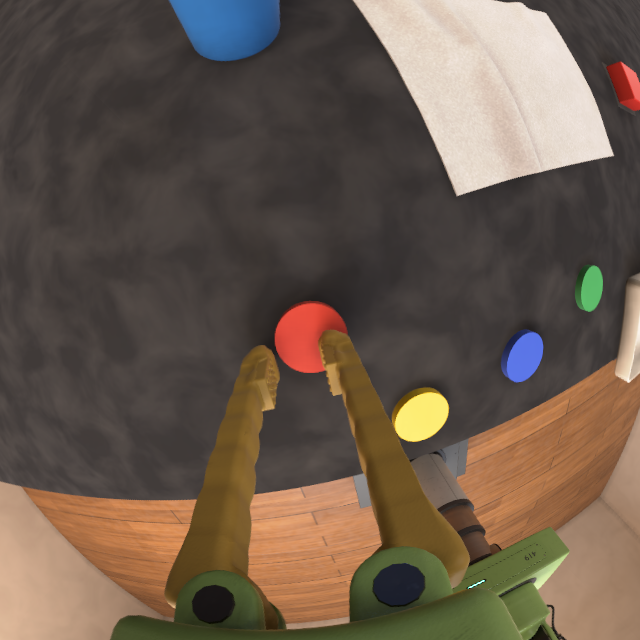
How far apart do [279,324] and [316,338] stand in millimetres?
24

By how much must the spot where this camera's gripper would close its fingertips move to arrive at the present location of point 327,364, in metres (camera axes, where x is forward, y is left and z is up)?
(-0.036, -0.016, 0.002)

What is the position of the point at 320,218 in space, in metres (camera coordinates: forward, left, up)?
(0.163, 0.000, 0.060)

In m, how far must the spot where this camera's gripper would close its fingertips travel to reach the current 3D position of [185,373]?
0.080

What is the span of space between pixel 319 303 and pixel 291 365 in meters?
0.042

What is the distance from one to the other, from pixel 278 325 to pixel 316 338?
0.079 feet

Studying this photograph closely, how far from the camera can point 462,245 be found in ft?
0.575

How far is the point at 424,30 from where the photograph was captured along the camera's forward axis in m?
0.121

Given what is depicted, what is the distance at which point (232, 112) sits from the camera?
140 mm

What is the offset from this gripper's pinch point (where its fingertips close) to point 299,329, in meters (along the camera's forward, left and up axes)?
(0.000, -0.001, 0.018)

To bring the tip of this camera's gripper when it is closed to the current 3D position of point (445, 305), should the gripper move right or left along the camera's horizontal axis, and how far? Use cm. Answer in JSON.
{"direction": "right", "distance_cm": 9.8}

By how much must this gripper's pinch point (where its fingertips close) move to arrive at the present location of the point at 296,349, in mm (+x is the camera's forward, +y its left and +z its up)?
(3, 1, 5)

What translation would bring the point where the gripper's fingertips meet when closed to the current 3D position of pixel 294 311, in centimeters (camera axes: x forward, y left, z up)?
(-0.3, 0.2, 2.8)

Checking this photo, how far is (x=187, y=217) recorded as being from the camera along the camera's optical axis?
0.509ft

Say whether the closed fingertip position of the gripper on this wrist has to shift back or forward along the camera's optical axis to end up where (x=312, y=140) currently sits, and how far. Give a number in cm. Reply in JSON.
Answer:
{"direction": "back", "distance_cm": 2.1}

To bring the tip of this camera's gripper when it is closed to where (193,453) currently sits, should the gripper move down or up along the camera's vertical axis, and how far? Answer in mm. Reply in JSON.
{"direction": "down", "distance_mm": 83}

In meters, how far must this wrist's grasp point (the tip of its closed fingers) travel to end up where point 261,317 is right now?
0.034

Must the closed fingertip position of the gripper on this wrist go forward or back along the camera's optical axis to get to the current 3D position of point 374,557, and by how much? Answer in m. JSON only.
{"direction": "back", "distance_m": 0.130}

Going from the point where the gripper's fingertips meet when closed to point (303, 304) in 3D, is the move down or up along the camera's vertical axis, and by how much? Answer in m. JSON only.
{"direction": "up", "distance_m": 0.032}

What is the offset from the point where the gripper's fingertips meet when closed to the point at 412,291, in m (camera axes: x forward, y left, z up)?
(0.009, -0.072, 0.042)
